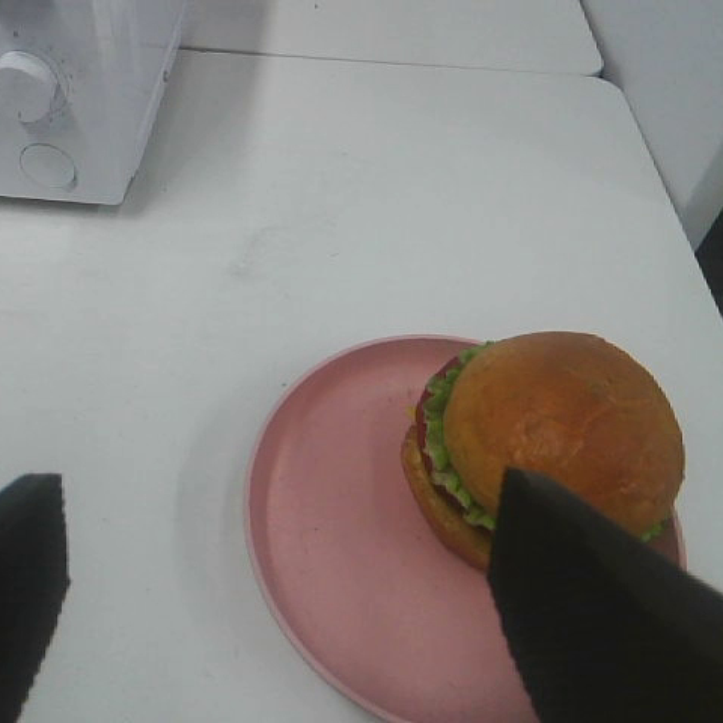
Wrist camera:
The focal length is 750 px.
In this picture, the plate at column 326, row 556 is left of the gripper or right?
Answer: Right
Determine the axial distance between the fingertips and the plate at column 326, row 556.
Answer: 20.3 cm
